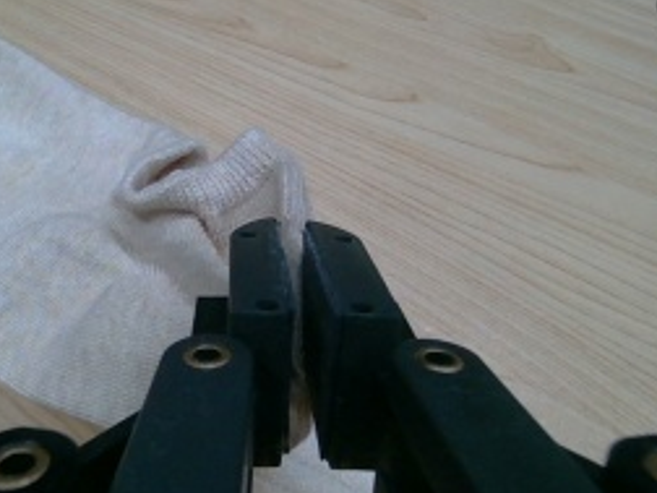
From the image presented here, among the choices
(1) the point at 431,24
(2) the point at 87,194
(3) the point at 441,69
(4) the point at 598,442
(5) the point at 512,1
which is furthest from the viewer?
(5) the point at 512,1

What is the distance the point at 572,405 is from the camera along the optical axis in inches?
6.29

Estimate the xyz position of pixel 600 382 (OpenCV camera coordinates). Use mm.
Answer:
(73, 37, 166)

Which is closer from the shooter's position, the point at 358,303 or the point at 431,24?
the point at 358,303

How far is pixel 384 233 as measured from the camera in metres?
0.185

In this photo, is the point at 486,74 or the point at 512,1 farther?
the point at 512,1

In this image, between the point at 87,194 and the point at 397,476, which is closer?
the point at 397,476

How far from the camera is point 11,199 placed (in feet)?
0.417

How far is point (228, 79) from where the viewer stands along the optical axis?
0.723ft

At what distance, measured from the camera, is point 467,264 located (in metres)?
0.183

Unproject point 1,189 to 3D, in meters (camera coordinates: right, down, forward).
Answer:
(-0.080, -0.014, 0.129)

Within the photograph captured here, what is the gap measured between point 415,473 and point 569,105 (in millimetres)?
213

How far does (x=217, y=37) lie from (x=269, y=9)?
0.034 metres

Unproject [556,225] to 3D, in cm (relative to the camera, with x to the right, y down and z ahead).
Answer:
(7.4, -0.7, 20.1)

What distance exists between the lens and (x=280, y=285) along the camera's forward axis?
83mm

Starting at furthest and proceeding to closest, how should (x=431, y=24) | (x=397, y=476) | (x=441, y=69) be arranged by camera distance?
(x=431, y=24), (x=441, y=69), (x=397, y=476)

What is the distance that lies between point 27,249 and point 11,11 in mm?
167

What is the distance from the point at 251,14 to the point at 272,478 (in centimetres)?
19.9

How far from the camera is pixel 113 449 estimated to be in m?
0.062

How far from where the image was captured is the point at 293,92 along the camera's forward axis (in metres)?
0.222

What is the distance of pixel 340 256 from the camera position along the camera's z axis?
0.093m

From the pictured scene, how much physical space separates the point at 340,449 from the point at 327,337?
0.051ft

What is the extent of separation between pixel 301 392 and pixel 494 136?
16.2 centimetres
